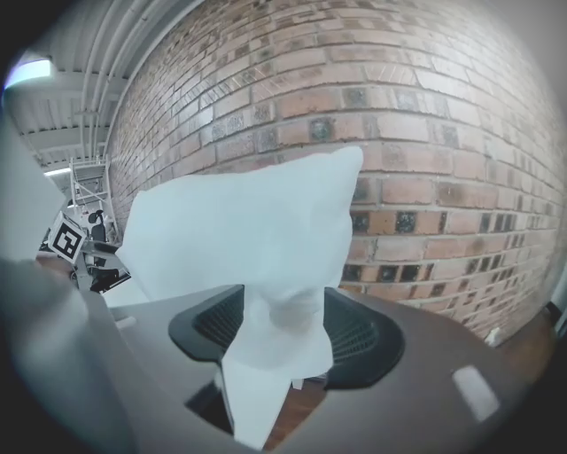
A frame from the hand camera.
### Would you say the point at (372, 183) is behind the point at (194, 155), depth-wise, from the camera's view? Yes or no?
no

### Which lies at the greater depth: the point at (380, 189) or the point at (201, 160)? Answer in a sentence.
The point at (201, 160) is the more distant one.

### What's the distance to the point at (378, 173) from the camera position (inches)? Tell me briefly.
About 8.1 inches from the camera.

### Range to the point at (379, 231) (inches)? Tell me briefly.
Maybe 9.2 inches.

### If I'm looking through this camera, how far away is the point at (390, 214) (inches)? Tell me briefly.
Looks like 8.6 inches.

